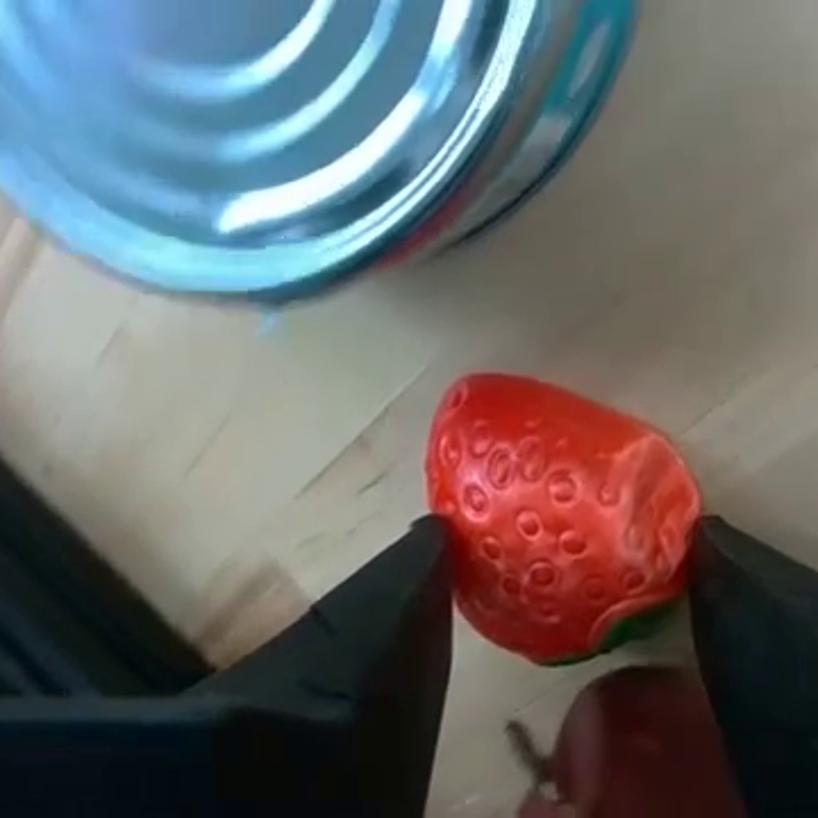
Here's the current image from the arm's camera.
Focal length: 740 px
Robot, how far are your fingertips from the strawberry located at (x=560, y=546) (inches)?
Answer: 0.5 in
